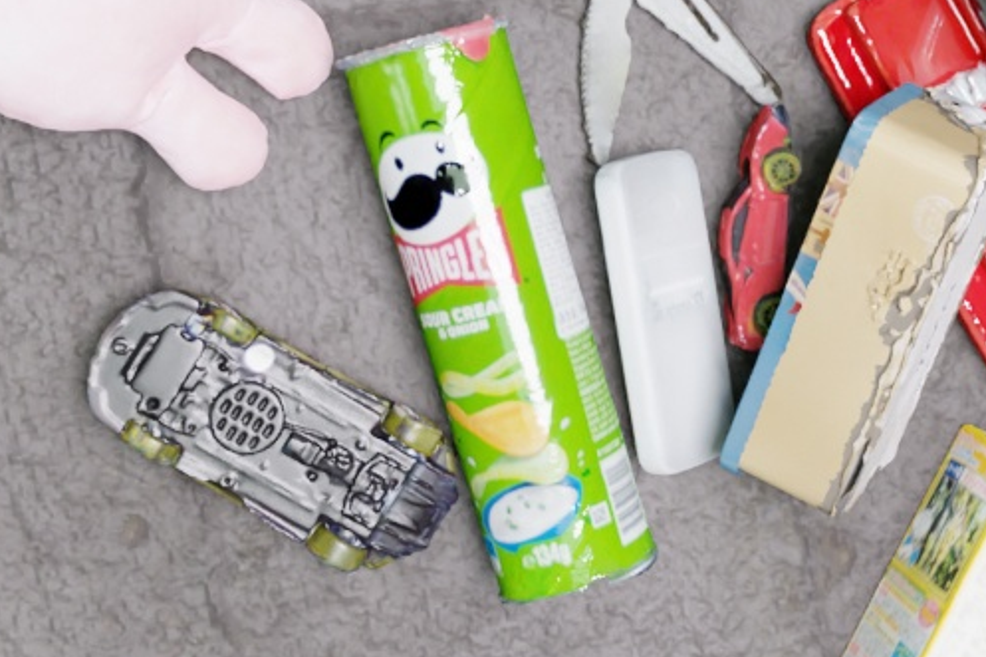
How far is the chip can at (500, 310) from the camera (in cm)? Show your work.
Edges: (418, 35), (582, 589)
Actual size across the line of sight ≈ 23.8 cm
Apparent size = √((582 − 418)² + (589 − 35)²) = 578 px
Focal length ≈ 1820 px
Distance from the camera = focal length × actual size / apparent size = 1820 × 23.8 / 578 = 74.9 cm
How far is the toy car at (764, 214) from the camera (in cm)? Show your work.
Edges: (774, 105), (737, 348)
Actual size across the line of sight ≈ 10.6 cm
Apparent size = √((774 − 737)² + (348 − 105)²) = 246 px
Distance from the camera = focal length × actual size / apparent size = 1820 × 10.6 / 246 = 78.4 cm
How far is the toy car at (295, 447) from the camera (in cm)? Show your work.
Edges: (101, 332), (439, 526)
Actual size across the line of sight ≈ 16.0 cm
Apparent size = √((439 − 101)² + (526 − 332)²) = 390 px
Distance from the camera = focal length × actual size / apparent size = 1820 × 16.0 / 390 = 74.7 cm
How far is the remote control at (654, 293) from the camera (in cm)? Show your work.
Edges: (642, 154), (691, 469)
Actual size across the line of sight ≈ 13.7 cm
Apparent size = √((691 − 642)² + (469 − 154)²) = 319 px
Distance from the camera = focal length × actual size / apparent size = 1820 × 13.7 / 319 = 78.2 cm
